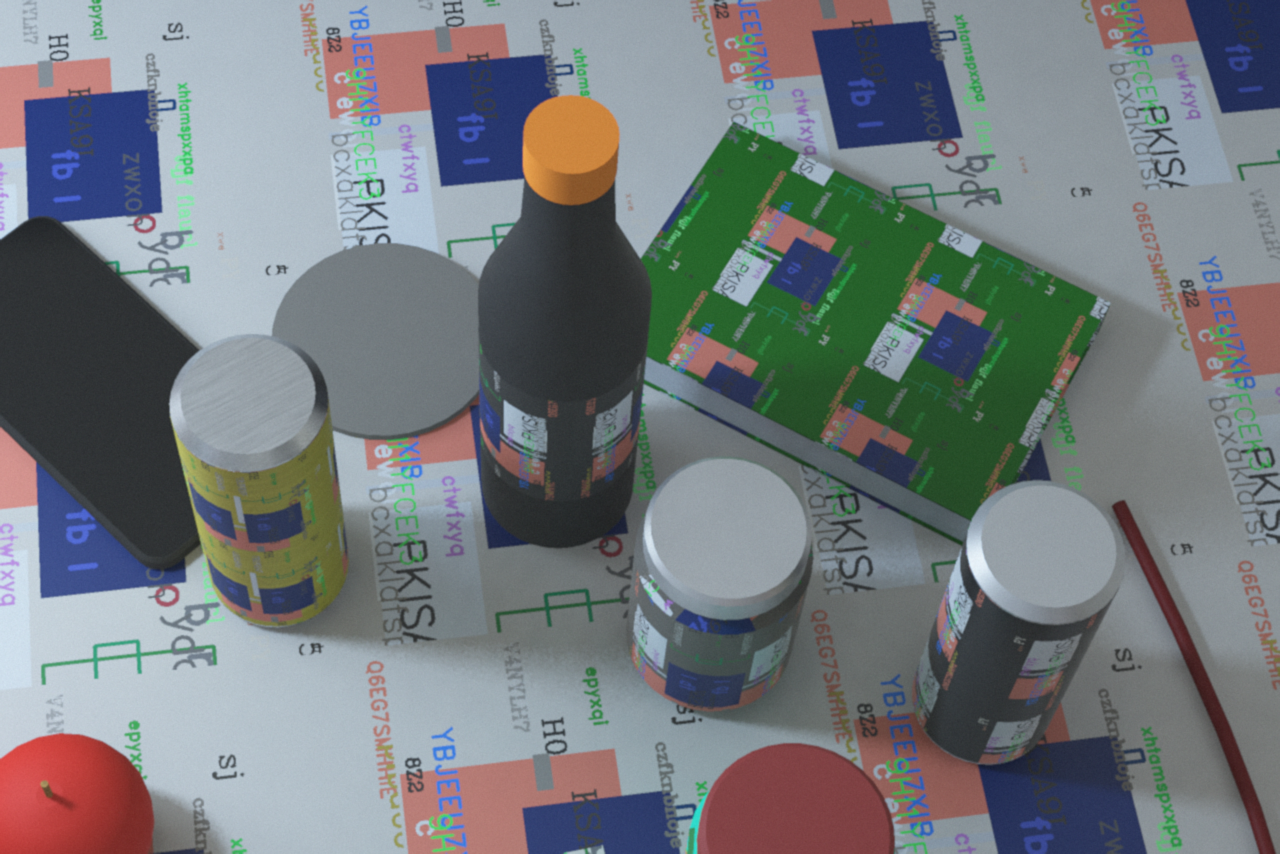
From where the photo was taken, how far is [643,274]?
838mm

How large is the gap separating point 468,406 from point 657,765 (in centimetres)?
16.9

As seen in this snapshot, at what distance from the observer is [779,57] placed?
1.070m

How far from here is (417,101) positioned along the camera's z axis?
1049 mm

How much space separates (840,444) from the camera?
952 mm

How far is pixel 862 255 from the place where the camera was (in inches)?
39.17

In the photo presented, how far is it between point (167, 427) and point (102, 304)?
6.4 centimetres

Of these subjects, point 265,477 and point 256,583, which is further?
point 256,583

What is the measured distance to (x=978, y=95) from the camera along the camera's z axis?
1.065 m

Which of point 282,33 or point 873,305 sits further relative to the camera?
point 282,33

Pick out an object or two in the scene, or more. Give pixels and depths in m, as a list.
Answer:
- can (262, 477): 0.818 m
- phone (94, 388): 0.964 m

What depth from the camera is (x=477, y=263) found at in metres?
1.011

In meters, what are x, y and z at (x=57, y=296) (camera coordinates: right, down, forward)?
(-0.234, -0.052, 0.984)

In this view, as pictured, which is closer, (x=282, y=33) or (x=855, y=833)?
(x=855, y=833)

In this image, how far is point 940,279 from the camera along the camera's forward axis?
99.1cm

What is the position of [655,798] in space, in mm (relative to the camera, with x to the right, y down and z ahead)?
(6, 137, 901)

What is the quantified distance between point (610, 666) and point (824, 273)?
0.611ft

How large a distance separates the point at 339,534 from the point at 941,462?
234mm
